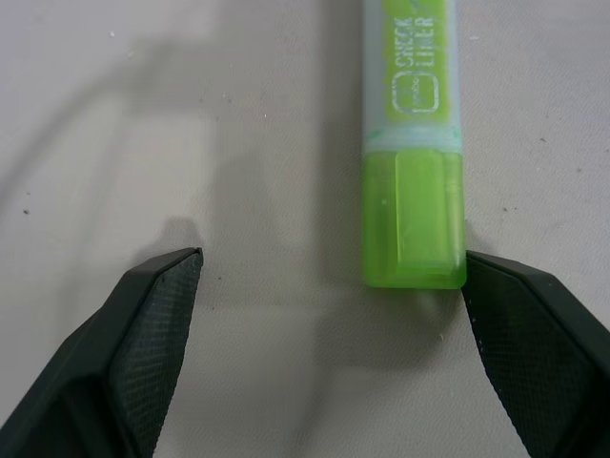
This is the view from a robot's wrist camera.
- Which has more distance from the camera: the spot at (396,380) or the spot at (156,58)?
- The spot at (156,58)
- Of the spot at (260,50) and the spot at (193,269), which one is farther from the camera?
- The spot at (260,50)
- How far does the camera sit from the spot at (499,91)?
- Around 10.9 centimetres
- Please tell me the depth of the spot at (422,354) as seen from the camera.
- Around 9.7 centimetres
- What's the distance from my viewpoint to the spot at (213,96)?
- Around 11.4 centimetres
